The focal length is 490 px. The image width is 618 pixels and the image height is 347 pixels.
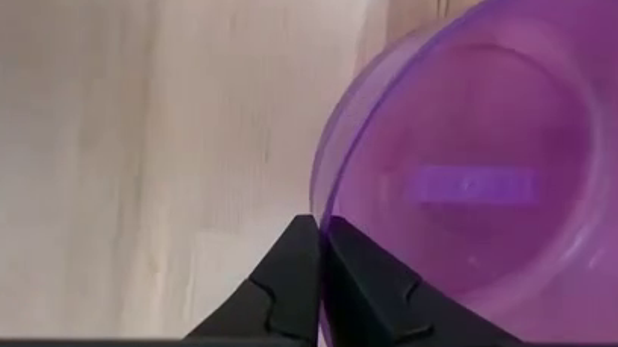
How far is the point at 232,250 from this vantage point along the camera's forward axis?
0.543ft

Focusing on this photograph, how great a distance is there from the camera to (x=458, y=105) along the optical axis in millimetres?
149

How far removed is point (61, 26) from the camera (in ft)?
0.464

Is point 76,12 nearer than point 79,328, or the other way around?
point 76,12

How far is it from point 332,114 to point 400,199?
1.32 inches

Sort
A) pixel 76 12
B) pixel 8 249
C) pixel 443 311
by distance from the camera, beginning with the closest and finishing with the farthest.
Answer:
pixel 443 311, pixel 76 12, pixel 8 249

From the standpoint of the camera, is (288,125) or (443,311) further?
(288,125)

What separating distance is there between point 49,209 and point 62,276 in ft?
0.083

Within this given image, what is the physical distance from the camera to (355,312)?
76 mm

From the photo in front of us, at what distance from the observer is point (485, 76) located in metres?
0.147

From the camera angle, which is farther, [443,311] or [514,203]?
[514,203]

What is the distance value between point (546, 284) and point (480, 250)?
2.1 cm

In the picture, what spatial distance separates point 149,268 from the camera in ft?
0.547

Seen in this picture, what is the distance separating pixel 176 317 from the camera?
17.3cm

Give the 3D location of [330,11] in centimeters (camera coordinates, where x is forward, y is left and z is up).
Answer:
(14.3, -0.6, 4.7)

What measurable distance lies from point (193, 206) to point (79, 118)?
0.046 meters

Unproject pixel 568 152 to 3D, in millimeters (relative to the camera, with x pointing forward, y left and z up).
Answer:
(153, -78, 7)

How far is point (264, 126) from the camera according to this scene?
0.153m

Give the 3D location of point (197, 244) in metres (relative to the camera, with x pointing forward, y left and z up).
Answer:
(0.164, 0.038, -0.024)

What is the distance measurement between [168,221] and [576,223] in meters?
0.129

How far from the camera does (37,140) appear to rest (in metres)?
0.152

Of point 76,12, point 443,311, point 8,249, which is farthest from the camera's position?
point 8,249

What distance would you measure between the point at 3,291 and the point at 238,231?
0.088 meters
